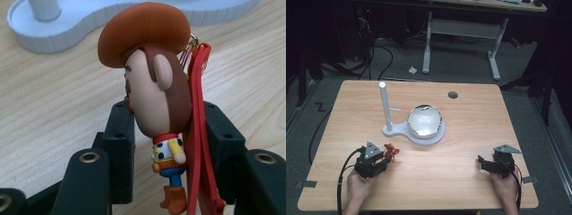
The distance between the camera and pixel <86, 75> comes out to 0.17 meters.
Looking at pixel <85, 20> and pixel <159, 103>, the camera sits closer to pixel <159, 103>.
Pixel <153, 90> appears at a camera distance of 0.09 meters.
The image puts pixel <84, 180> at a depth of 0.06 meters.
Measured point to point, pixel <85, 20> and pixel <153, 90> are 0.12 meters apart.
